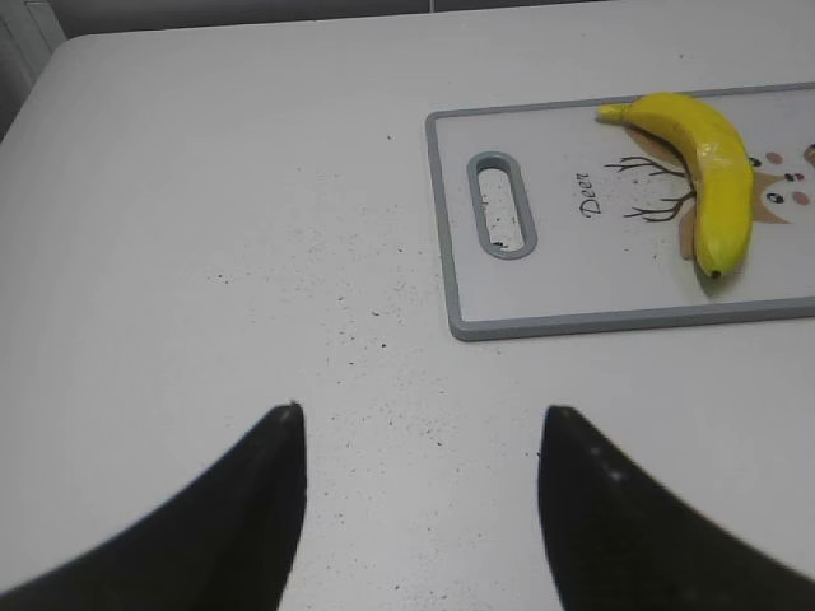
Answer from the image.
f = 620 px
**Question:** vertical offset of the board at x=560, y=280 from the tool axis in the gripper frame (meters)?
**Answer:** 0.068 down

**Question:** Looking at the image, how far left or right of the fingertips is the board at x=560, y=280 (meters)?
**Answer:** 0.094 to the right

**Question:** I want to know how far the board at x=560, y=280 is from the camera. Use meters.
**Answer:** 0.411

